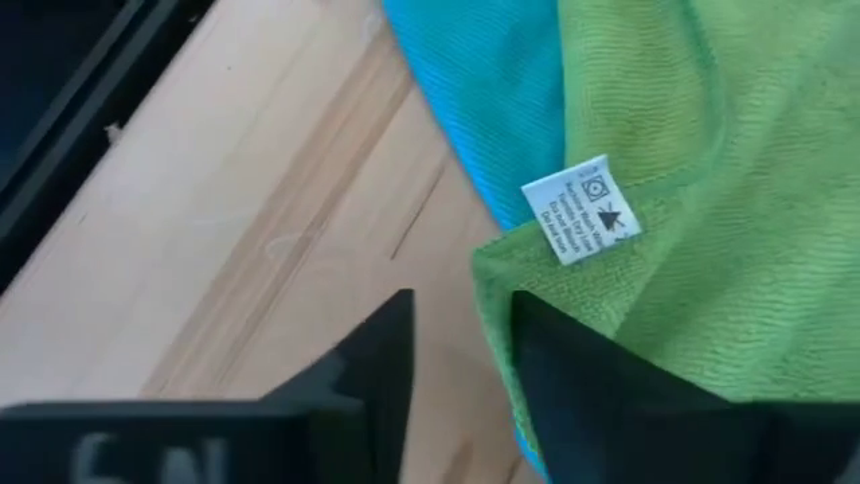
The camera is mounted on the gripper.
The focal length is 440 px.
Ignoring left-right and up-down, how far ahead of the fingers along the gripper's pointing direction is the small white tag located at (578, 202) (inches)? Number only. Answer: 1.1
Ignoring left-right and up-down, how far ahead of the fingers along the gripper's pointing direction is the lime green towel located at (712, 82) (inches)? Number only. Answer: 2.0
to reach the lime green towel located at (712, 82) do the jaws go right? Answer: Yes
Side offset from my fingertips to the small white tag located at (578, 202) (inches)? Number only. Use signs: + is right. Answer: 1.3
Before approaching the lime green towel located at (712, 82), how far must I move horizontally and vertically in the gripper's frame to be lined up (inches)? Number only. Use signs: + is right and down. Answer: [3.1, -2.2]
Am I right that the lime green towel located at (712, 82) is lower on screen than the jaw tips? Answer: No
